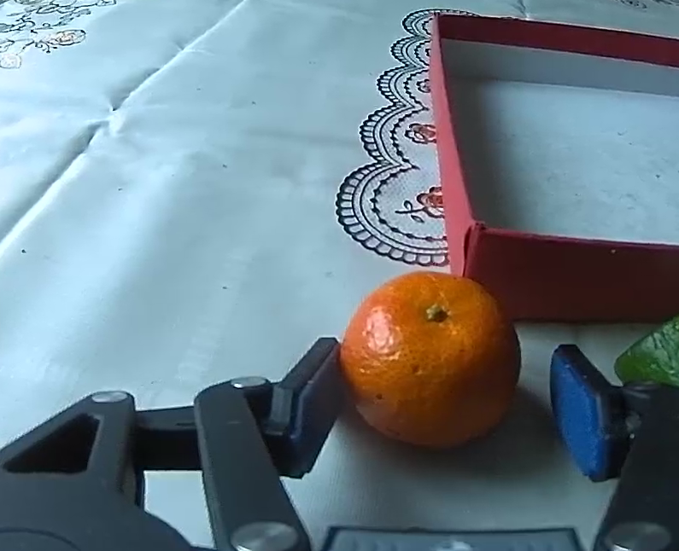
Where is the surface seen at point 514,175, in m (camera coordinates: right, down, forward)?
(0.069, -0.040, 0.245)

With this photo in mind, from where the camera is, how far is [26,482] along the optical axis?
0.243ft

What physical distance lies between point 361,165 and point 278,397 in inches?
6.08

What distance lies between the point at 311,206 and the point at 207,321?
0.065m

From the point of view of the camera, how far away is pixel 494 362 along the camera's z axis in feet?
0.438

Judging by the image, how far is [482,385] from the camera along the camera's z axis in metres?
0.132

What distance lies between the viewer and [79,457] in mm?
95

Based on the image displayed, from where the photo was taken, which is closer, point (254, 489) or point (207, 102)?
point (254, 489)

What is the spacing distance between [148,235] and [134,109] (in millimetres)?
97

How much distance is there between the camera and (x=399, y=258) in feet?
0.689

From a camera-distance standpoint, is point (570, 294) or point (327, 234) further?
point (327, 234)

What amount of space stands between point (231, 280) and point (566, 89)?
0.691ft

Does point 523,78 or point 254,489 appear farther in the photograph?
point 523,78

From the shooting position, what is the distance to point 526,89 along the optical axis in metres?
0.306

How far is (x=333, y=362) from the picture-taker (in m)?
0.141

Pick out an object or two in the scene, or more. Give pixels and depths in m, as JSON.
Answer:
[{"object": "orange", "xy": [430, 357], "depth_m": 0.132}]

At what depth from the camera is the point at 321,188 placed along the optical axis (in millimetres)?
239

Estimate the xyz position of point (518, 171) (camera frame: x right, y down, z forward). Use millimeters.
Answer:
(72, -42, 248)
